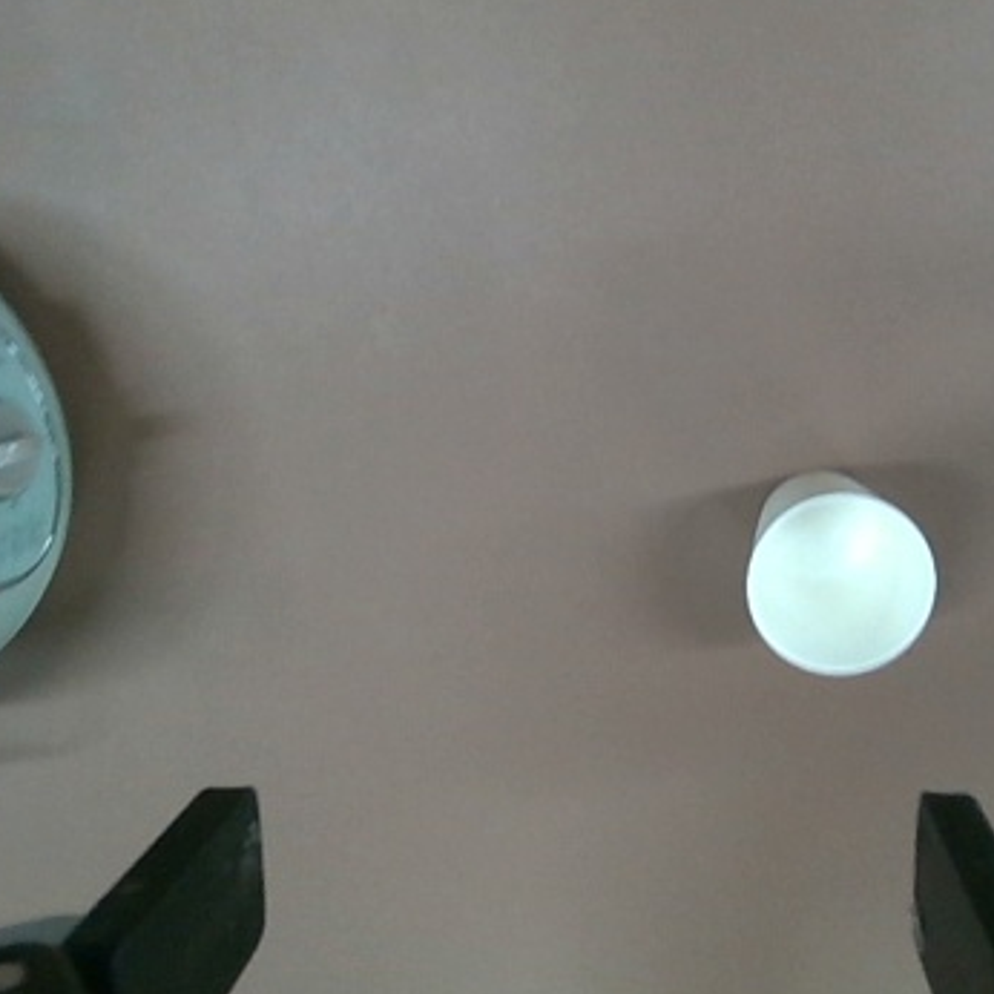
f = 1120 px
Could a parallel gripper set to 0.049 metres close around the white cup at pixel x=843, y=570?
no
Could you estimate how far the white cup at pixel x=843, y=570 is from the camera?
approximately 45.5 centimetres
